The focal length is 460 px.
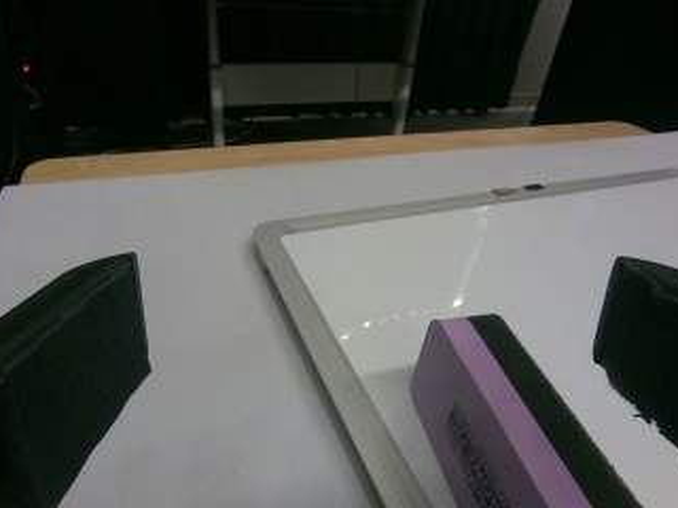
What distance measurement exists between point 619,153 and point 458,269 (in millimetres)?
357

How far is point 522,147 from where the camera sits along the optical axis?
51.4cm

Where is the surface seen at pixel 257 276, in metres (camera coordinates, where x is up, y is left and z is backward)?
(-0.014, 0.052, -0.289)

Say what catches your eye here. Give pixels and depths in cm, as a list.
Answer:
- eraser (501,422): 14.6 cm

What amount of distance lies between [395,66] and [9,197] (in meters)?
1.724

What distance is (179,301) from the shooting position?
26.5 cm

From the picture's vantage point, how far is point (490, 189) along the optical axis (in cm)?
41.6

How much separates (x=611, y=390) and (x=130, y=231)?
0.307 metres

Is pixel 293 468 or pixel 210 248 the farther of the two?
pixel 210 248

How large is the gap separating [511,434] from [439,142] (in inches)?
17.56

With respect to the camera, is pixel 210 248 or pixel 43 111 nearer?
pixel 210 248

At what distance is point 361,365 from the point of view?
0.748 ft

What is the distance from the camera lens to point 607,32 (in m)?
1.274

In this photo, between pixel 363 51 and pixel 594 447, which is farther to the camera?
pixel 363 51

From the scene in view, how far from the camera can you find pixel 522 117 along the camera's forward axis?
274.4cm

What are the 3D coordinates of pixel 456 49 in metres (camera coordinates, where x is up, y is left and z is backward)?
(1.025, -0.587, -2.308)

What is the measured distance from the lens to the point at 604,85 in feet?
4.201

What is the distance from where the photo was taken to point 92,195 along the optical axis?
1.154 ft
